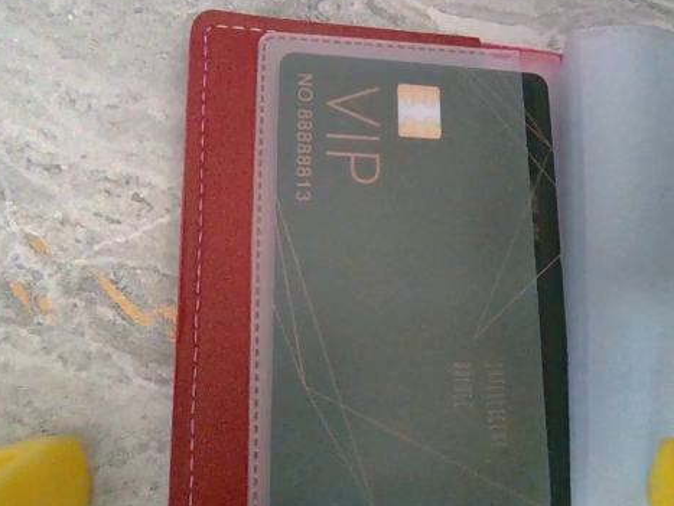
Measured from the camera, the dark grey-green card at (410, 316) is 10.1 centimeters away.
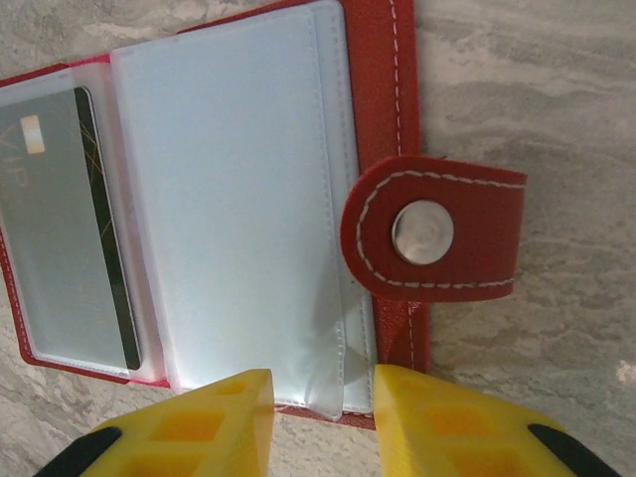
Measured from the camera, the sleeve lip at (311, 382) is 10.5 centimeters away.
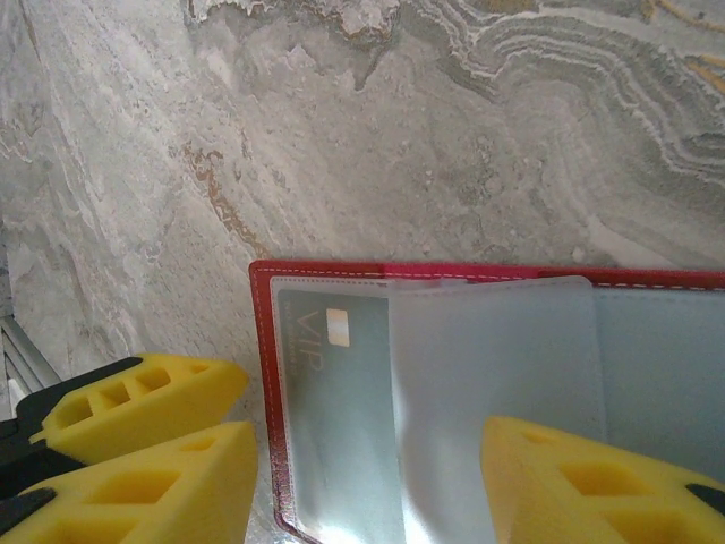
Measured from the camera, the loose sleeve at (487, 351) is 11.0 centimeters away.
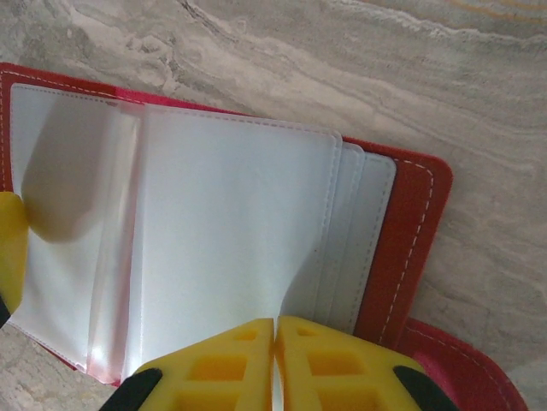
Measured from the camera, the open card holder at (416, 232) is 7.9 centimeters away.
